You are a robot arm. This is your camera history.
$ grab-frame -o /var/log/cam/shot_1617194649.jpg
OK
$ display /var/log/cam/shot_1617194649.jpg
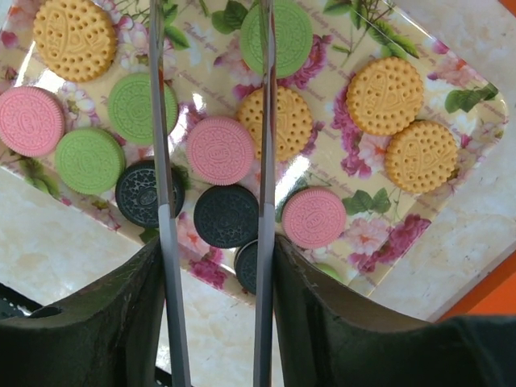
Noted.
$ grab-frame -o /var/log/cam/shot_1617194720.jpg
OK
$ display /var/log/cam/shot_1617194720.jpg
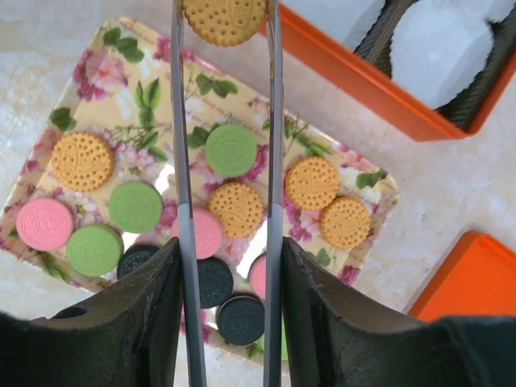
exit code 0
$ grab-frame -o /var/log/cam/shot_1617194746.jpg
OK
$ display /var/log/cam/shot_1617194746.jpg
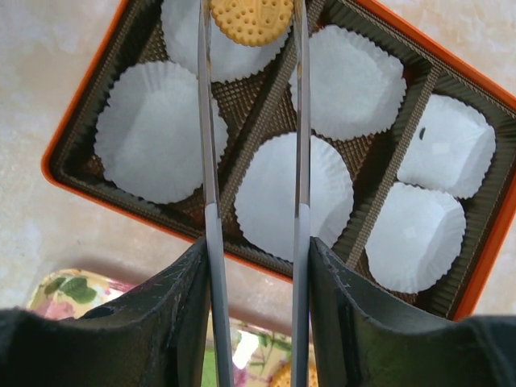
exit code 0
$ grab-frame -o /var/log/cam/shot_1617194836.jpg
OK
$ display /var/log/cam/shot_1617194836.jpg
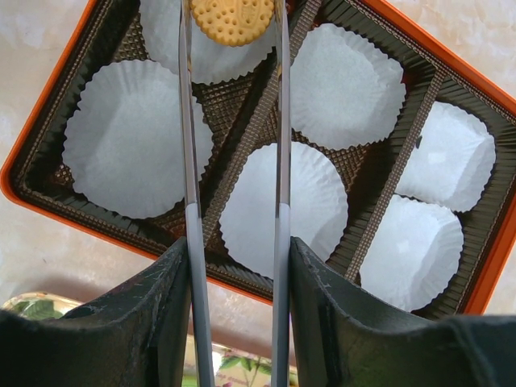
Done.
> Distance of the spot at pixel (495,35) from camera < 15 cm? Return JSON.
{"result": false}
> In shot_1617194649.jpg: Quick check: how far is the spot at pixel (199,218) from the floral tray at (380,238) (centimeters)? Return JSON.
{"result_cm": 13.6}
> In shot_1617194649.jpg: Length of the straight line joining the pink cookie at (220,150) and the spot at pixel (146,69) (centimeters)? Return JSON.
{"result_cm": 6.9}
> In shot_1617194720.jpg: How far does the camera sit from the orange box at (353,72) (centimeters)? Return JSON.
{"result_cm": 27.9}
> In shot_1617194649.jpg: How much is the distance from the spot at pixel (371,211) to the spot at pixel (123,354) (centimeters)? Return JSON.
{"result_cm": 21.7}
